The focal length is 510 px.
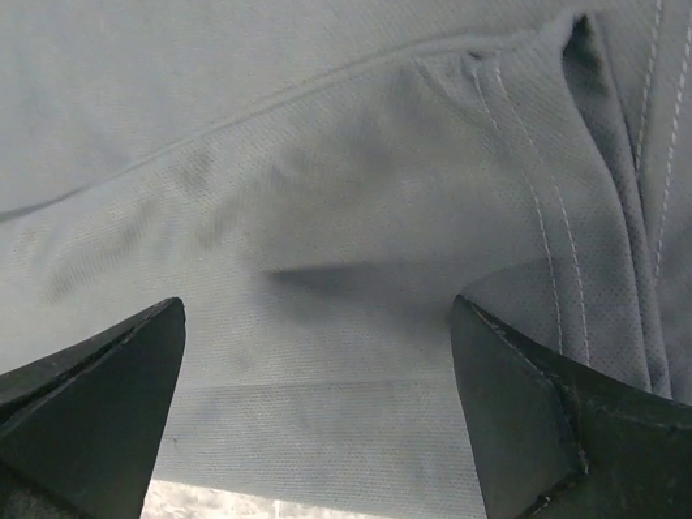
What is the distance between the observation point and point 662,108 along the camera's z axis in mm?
119

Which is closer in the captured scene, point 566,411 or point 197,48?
point 566,411

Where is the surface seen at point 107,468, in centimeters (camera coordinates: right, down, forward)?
(-4.7, 4.1, 10.0)

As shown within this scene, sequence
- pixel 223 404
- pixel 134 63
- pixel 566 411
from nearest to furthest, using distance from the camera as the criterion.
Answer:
1. pixel 566 411
2. pixel 134 63
3. pixel 223 404

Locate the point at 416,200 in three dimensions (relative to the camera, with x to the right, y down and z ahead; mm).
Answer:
(20, -17, 146)

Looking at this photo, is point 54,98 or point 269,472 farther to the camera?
point 269,472

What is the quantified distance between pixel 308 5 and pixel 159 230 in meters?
0.092

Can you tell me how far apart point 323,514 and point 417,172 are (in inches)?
5.43

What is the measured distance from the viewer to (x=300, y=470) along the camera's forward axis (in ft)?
0.639

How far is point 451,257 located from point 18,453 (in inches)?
4.41

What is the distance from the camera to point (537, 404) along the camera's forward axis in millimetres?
87

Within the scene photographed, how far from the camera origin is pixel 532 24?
122 mm

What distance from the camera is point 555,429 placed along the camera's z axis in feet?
0.261

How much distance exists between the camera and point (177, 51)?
15.6 cm

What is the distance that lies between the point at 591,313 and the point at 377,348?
6.4cm

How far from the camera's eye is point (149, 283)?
0.191 m

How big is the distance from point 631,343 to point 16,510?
14.1cm

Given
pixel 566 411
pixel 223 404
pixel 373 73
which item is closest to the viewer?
pixel 566 411

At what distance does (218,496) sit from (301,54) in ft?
0.592

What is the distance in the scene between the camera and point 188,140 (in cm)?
16.5

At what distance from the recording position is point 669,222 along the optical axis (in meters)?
0.127

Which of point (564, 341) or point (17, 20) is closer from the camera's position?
point (564, 341)

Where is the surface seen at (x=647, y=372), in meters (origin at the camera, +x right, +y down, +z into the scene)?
(0.081, 0.030, 0.140)
